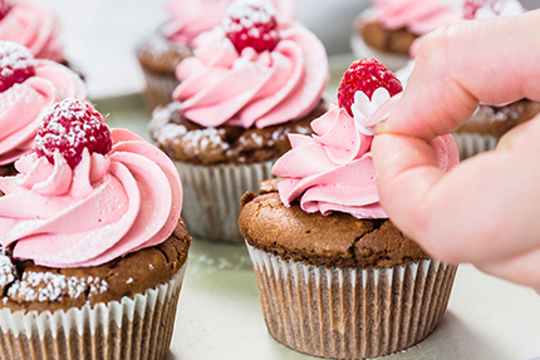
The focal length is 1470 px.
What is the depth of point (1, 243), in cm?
45.8
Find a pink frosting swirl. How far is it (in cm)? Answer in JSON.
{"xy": [89, 203], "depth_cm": 45.5}
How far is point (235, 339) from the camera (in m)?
0.479
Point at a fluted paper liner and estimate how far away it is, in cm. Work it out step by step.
Pixel: (351, 304)
Endpoints: (260, 301), (446, 306)
Apparent span = sqrt((446 - 260)**2 + (306 - 301)**2) = 186 px
Physical span ~ 6.0 cm
Depth = focal length * physical span / apparent span = 1470 * 6.0 / 186 = 47.4 cm
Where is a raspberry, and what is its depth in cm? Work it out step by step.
Pixel: (72, 132)
Endpoints: (35, 138), (107, 127)
Apparent span = sqrt((107 - 35)**2 + (138 - 127)**2) = 73 px
Physical span ~ 2.3 cm
Depth = focal length * physical span / apparent span = 1470 * 2.3 / 73 = 46.3 cm
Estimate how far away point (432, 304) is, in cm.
47.6
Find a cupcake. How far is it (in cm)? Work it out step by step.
Pixel: (342, 237)
Endpoints: (344, 74), (347, 358)
Apparent span = sqrt((347 - 344)**2 + (358 - 74)**2) = 284 px
Physical span ~ 9.1 cm
Depth = focal length * physical span / apparent span = 1470 * 9.1 / 284 = 47.1 cm
